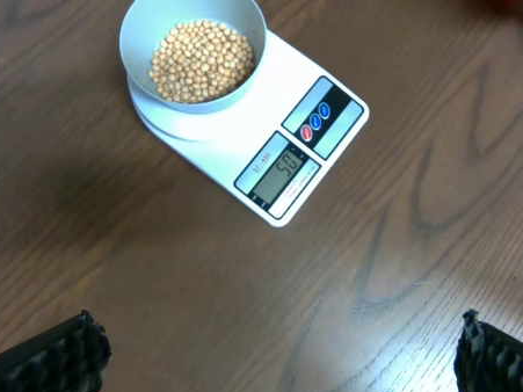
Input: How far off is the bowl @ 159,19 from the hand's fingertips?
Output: The separation between the fingertips and the bowl @ 159,19 measures 33.4 centimetres.
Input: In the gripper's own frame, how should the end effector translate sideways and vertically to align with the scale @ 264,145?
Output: The in-plane displacement from the gripper axis to the scale @ 264,145 amounts to 1.9 centimetres left and 3.1 centimetres down.
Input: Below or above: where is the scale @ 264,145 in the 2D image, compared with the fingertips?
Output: In the 2D image, the scale @ 264,145 is above the fingertips.
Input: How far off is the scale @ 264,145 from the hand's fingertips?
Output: The separation between the fingertips and the scale @ 264,145 measures 27.8 centimetres.
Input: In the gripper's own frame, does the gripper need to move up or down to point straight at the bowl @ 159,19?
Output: To aim directly at the bowl @ 159,19, the end effector must shift, in its own frame, up.
